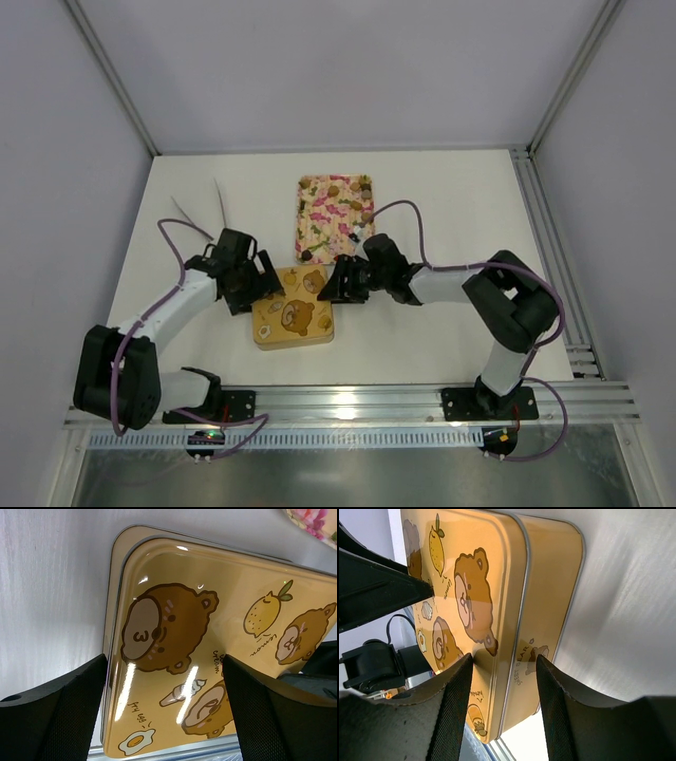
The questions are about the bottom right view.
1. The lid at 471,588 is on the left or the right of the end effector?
My answer: left.
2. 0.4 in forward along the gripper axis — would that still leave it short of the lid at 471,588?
yes
